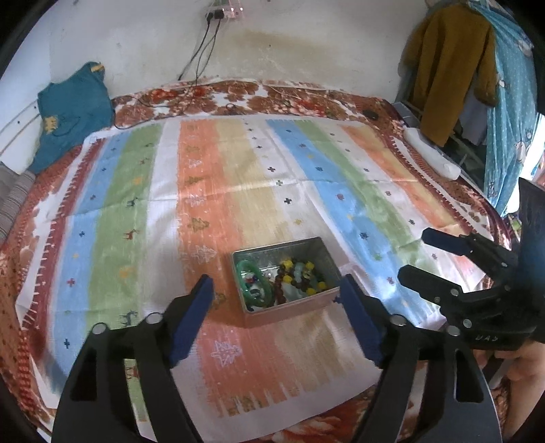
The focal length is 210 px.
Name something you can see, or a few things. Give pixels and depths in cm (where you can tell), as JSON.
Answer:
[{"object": "brown garment", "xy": [453, 75]}, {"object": "teal garment", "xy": [73, 109]}, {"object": "green bangle", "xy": [246, 268]}, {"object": "small open metal box", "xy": [290, 308], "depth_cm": 25.2}, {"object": "floral blanket", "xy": [259, 99], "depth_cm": 81.6}, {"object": "striped cloth", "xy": [238, 191], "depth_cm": 44.8}]

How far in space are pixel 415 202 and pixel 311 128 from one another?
1.538 ft

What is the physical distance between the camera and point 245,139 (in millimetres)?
597

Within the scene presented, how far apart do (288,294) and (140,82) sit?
111.9cm

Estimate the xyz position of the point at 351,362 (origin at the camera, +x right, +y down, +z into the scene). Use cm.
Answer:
(10.8, 19.7, 24.0)

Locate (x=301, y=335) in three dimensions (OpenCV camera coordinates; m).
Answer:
(0.037, 0.158, 0.269)

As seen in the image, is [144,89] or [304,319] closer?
[304,319]

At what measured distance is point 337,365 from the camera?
23.6 centimetres

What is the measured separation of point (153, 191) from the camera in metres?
0.399

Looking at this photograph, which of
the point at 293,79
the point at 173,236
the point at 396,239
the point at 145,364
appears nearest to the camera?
the point at 145,364

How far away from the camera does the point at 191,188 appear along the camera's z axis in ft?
1.404

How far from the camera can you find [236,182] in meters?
0.462

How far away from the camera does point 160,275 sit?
0.943 ft

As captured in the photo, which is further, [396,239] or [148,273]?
[396,239]

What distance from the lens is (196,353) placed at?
0.223 metres

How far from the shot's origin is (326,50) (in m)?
0.804

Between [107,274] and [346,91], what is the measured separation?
1.367 m

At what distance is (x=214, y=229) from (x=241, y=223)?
5.3 centimetres
